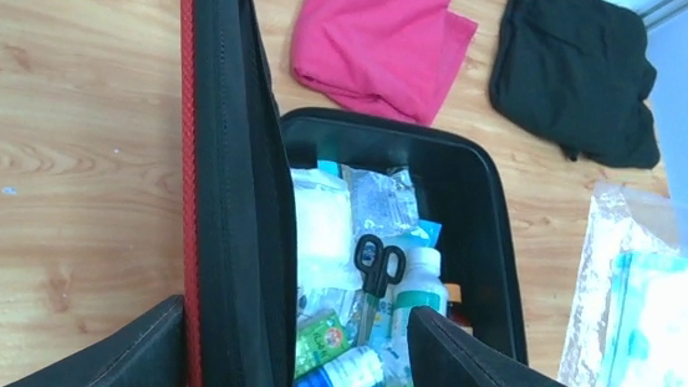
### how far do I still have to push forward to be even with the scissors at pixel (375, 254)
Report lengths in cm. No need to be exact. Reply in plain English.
About 21 cm.

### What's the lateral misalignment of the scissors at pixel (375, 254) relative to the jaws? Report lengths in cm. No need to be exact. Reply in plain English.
Around 6 cm right.

